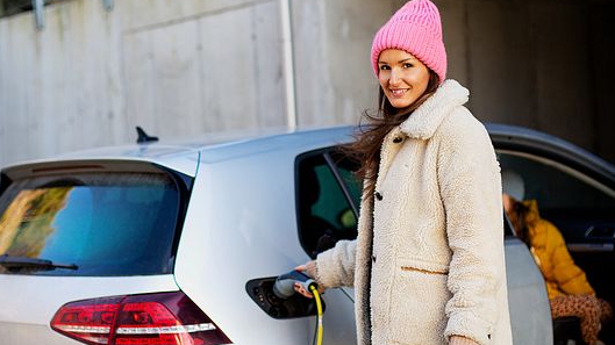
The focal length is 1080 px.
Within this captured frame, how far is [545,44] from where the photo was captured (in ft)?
34.3

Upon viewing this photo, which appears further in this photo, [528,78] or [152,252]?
[528,78]

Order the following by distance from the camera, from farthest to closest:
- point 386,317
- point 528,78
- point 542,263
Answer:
point 528,78 → point 542,263 → point 386,317

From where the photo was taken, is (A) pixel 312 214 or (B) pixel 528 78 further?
(B) pixel 528 78

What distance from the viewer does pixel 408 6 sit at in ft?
10.5

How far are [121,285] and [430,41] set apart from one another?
4.09ft

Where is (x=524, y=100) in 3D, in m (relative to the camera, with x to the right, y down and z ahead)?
(2.08, -0.69, 10.25)

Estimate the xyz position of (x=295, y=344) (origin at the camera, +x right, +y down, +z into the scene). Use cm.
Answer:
(-4, 57, 357)

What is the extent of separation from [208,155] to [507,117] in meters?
6.73

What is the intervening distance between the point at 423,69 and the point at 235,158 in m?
0.91

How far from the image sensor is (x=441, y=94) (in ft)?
10.2

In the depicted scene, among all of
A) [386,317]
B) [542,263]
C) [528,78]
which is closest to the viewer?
[386,317]

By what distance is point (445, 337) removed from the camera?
9.65ft

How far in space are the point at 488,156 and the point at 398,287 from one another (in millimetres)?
457

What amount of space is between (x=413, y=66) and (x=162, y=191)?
104cm

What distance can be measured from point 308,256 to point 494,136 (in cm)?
101

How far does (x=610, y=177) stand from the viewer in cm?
480

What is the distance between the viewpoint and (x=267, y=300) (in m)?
3.55

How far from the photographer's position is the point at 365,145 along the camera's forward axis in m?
3.29

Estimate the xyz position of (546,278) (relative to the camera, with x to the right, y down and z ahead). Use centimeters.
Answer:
(113, 50, 507)

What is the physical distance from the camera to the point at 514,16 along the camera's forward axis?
1017 centimetres

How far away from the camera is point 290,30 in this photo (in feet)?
28.3
